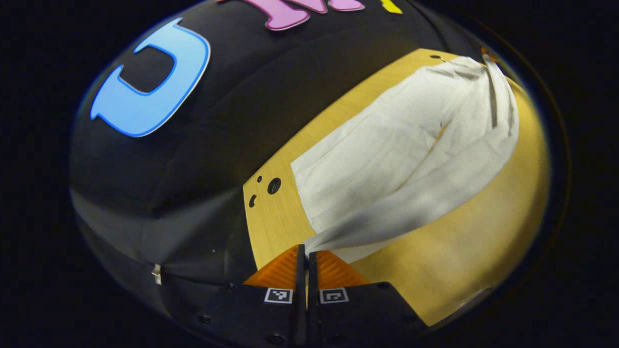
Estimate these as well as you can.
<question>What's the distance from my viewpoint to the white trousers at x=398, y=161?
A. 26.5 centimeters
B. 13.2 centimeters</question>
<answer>A</answer>
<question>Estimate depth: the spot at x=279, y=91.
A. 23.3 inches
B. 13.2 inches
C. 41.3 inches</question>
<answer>B</answer>
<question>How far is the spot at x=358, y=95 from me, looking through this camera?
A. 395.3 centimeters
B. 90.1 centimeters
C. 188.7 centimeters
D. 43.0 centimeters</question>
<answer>D</answer>
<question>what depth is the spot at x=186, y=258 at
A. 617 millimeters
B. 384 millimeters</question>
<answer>B</answer>
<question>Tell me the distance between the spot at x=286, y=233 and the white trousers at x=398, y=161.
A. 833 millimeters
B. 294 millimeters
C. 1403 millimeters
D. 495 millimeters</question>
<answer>B</answer>
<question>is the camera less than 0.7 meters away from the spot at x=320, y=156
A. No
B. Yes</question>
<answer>B</answer>
